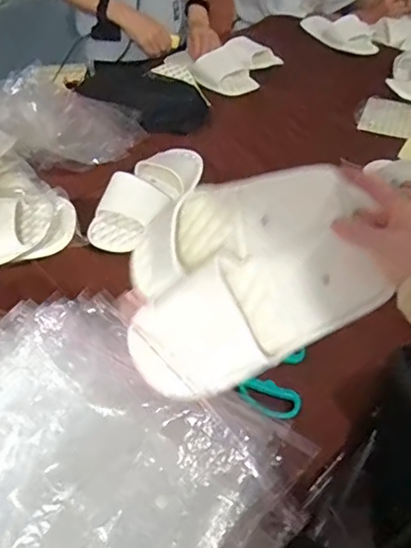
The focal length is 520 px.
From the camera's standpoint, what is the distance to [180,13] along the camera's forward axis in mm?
1341

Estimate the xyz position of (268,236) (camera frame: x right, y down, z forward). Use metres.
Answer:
(0.064, -0.038, 0.531)

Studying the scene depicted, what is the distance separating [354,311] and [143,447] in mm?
256

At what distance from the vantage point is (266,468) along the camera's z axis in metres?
0.544

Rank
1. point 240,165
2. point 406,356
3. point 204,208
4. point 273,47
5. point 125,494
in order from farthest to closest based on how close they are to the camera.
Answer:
point 273,47 > point 240,165 > point 204,208 > point 125,494 > point 406,356

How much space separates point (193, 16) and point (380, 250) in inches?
44.16

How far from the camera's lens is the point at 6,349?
564mm

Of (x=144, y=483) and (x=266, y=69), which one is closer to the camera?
(x=144, y=483)

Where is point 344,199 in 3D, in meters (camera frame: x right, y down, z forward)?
(0.135, -0.072, 0.511)

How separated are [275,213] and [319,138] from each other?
62.3cm

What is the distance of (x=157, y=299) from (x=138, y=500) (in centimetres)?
20.0

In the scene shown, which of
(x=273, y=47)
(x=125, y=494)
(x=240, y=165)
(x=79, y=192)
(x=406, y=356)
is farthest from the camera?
(x=273, y=47)

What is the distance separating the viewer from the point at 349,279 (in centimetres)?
48.8

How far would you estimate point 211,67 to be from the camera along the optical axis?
1.194 meters

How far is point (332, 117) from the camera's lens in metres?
1.131

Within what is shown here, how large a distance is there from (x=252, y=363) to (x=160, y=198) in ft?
1.402

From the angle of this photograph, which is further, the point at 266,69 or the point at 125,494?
the point at 266,69

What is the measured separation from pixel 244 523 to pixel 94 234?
48.2 cm

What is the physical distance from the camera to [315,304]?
496 millimetres

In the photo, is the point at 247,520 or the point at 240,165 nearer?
the point at 247,520

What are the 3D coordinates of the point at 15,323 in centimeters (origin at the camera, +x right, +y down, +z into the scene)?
(-21.5, 5.6, 57.7)

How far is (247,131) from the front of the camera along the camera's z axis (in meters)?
1.107

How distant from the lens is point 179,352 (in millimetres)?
521
